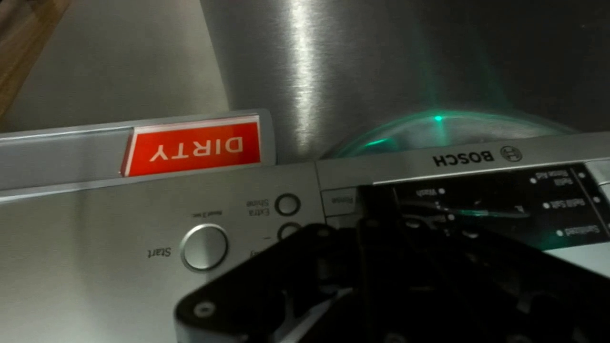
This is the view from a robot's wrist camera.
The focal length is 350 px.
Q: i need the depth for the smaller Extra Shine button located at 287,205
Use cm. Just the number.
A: 17.8
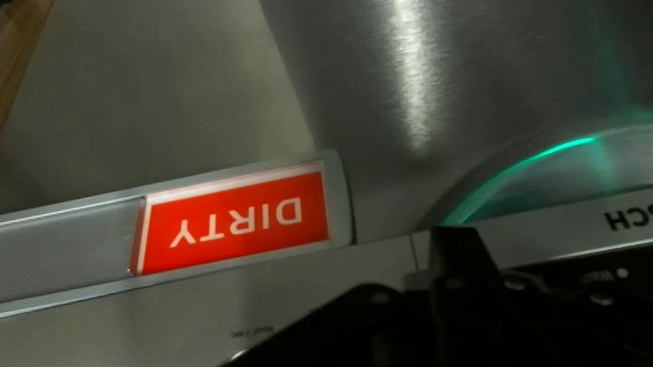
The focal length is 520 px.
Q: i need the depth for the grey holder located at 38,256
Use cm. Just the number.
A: 22.3
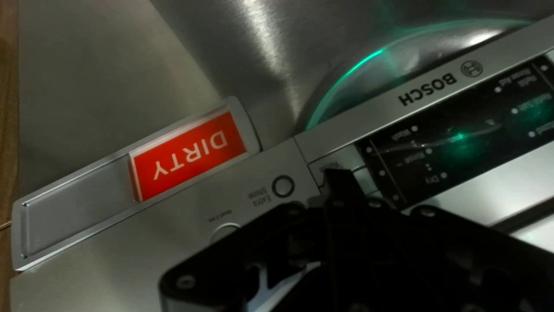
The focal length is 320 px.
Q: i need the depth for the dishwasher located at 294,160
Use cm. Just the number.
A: 18.6
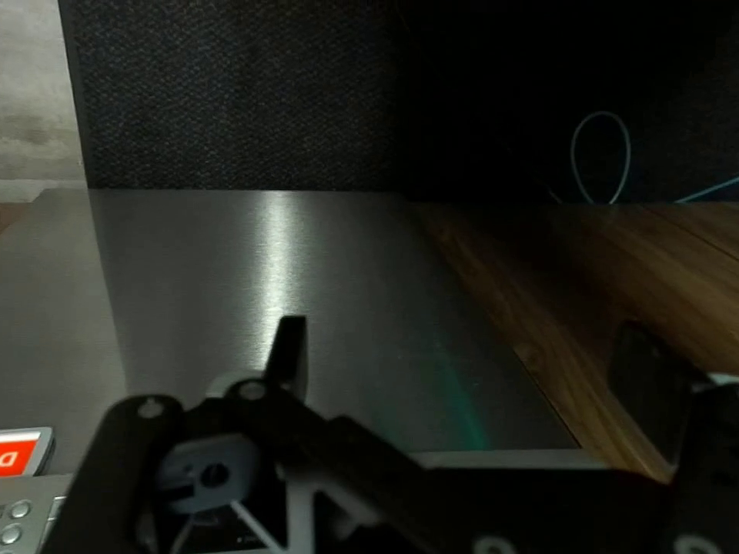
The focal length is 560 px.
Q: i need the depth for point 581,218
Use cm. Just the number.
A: 101.9
